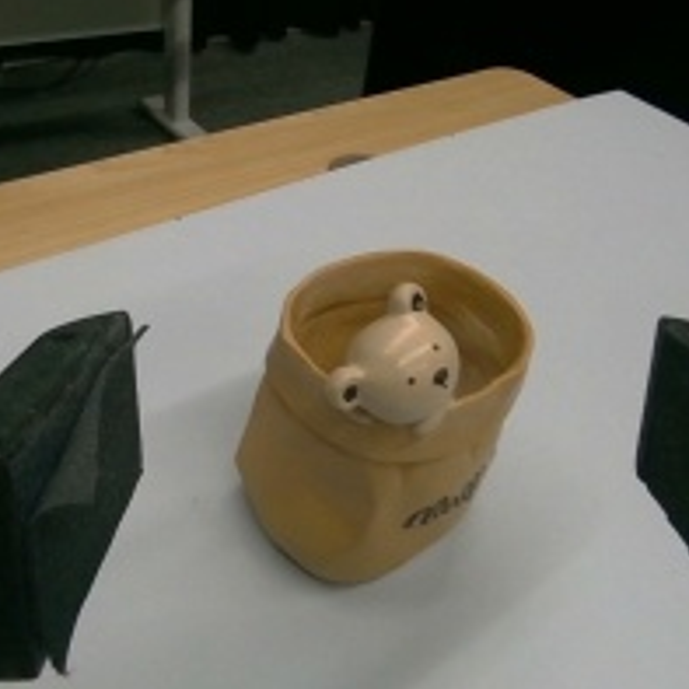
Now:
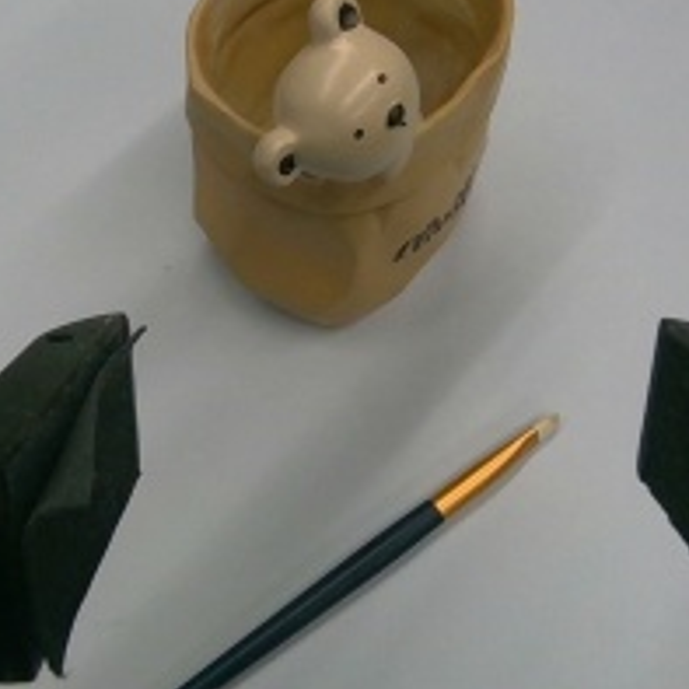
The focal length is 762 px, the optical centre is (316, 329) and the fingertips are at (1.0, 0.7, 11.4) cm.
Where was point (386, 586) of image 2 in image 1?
out of view
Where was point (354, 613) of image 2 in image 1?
out of view
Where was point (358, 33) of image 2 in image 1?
[423, 315]
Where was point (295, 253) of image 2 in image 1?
[323, 495]
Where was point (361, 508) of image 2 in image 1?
out of view
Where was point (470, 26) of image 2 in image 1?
[495, 356]
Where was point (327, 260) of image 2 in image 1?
[347, 507]
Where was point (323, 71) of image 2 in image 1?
[393, 332]
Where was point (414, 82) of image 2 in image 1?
[457, 357]
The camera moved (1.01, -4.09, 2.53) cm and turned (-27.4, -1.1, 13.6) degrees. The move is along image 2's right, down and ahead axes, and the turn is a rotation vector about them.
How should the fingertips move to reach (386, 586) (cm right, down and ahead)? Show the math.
Same point in image 1: out of view, so can't triangulate
Depth ~ 19.9 cm
Right of the camera = (x - centre x) * depth / focal length = (386 - 316) * 19.9 / 762 = 1.8 cm
Down from the camera = (y - centre y) * depth / focal length = (586 - 329) * 19.9 / 762 = 6.7 cm
From the fingertips = (right, down, depth) - fingertips = (1.8, 6.7, 19.9) - (1.0, 0.7, 11.4) = (0.8, 6.0, 8.5) cm
Is that point where the fingertips would close? no
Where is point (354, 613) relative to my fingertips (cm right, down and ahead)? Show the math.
Same point in image 1: out of view, so can't triangulate
Depth ~ 19.6 cm
Right of the camera = (x - centre x) * depth / focal length = (354 - 316) * 19.6 / 762 = 1.0 cm
Down from the camera = (y - centre y) * depth / focal length = (613 - 329) * 19.6 / 762 = 7.3 cm
From the fingertips = (right, down, depth) - fingertips = (1.0, 7.3, 19.6) - (1.0, 0.7, 11.4) = (0.0, 6.6, 8.2) cm
Is that point where the fingertips would close? no
